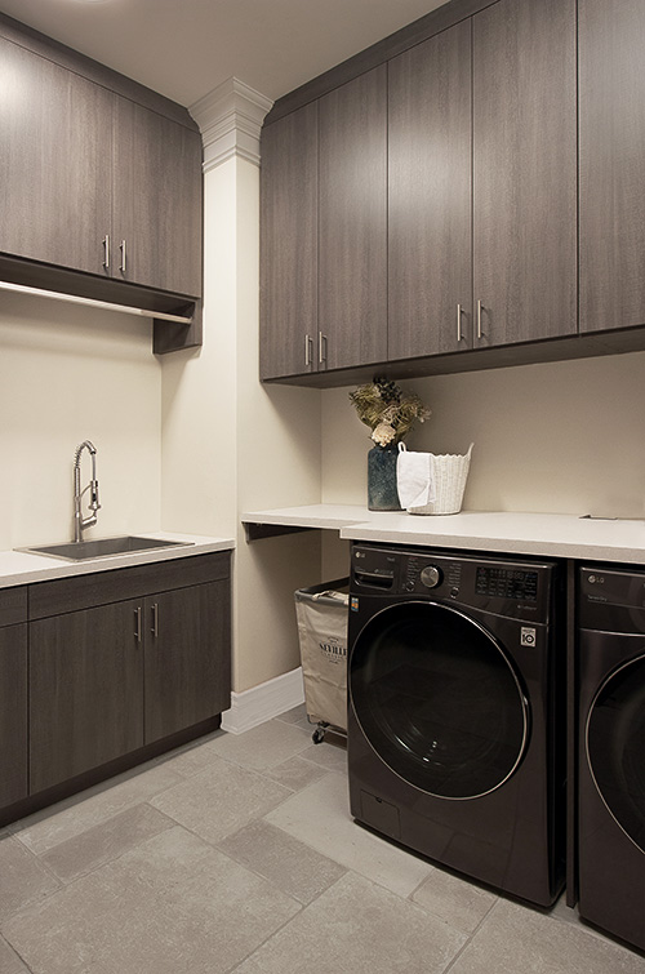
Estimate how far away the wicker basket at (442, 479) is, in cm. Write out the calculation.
Opposite edges: (472, 444), (409, 513)
True size ≈ 35.9 cm
Apparent size = √((472 - 409)² + (513 - 444)²) = 93 px
Focal length ≈ 590 px
Depth = focal length × true size / apparent size = 590 × 35.9 / 93 = 227.8 cm
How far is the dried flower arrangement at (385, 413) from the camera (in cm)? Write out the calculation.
Opposite edges: (359, 386), (403, 440)
True size ≈ 29.6 cm
Apparent size = √((403 - 359)² + (440 - 386)²) = 70 px
Depth = focal length × true size / apparent size = 590 × 29.6 / 70 = 249.5 cm
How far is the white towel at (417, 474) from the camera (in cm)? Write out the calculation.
Opposite edges: (404, 444), (406, 512)
True size ≈ 25.7 cm
Apparent size = √((406 - 404)² + (512 - 444)²) = 68 px
Depth = focal length × true size / apparent size = 590 × 25.7 / 68 = 223.0 cm
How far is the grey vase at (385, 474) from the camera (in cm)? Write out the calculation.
Opposite edges: (379, 446), (382, 512)
True size ≈ 28.3 cm
Apparent size = √((382 - 379)² + (512 - 446)²) = 66 px
Depth = focal length × true size / apparent size = 590 × 28.3 / 66 = 253.0 cm
